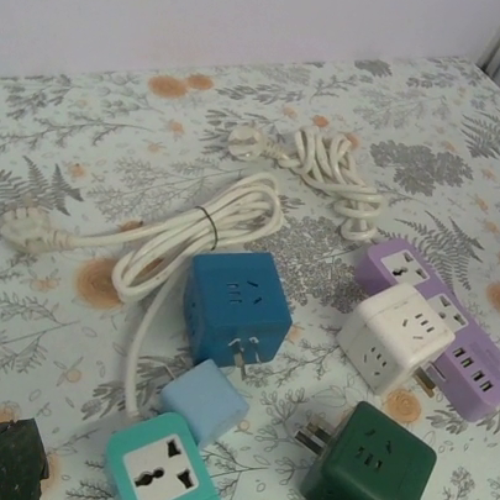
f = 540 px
Operator: Explaining to a person looking back at the camera: is the plug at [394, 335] on their left or right relative to the purple power strip?
Robot: right
Operator: Which way in the image would the purple power strip need to slide to cover the plug, right or left?
Robot: left
